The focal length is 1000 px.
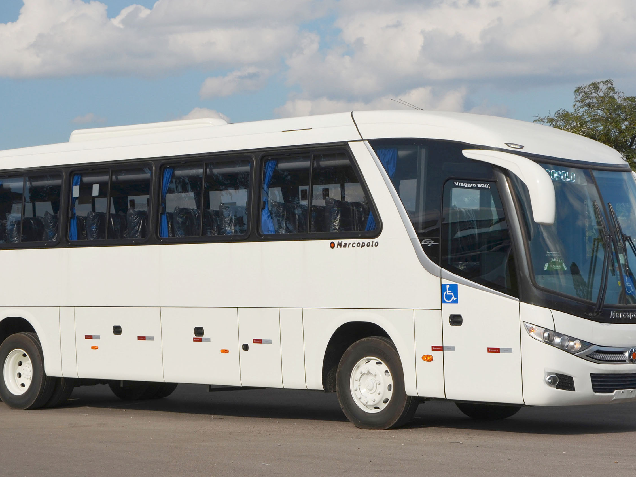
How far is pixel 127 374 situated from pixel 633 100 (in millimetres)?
40653

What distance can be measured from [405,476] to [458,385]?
248cm

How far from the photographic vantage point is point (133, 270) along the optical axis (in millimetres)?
12899

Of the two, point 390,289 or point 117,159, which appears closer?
point 390,289

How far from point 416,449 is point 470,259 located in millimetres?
2064

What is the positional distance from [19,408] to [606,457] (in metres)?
8.63

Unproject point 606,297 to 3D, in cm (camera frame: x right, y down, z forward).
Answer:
(287, 59, 1008)

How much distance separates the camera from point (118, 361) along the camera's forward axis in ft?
43.1

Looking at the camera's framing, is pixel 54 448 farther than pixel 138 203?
No

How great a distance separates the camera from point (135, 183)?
42.8ft

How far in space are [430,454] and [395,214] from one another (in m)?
2.71

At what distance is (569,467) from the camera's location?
831 cm

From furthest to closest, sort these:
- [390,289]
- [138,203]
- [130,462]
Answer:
[138,203] > [390,289] > [130,462]

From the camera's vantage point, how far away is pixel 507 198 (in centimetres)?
1007

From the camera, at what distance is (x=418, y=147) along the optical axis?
1070 centimetres

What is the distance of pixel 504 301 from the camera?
32.9 feet

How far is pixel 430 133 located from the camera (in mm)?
10661

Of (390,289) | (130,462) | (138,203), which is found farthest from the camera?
(138,203)

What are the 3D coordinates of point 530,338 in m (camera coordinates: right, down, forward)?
(2.08, 0.98, 9.88)

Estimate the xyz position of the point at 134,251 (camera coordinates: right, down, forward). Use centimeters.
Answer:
(-238, 16, 1288)

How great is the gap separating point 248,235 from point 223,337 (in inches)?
51.5

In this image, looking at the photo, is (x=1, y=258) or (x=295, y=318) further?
(x=1, y=258)

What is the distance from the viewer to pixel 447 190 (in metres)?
10.4
